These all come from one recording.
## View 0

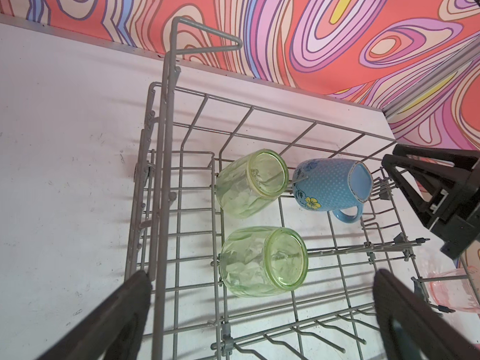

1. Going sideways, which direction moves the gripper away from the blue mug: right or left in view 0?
left
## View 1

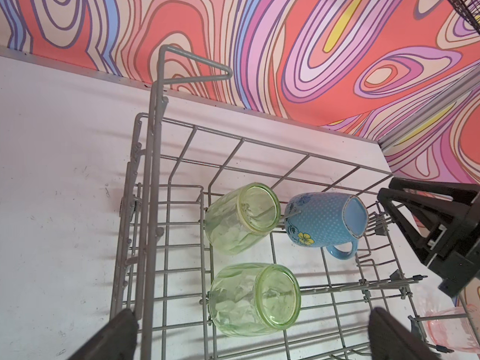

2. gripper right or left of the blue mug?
left
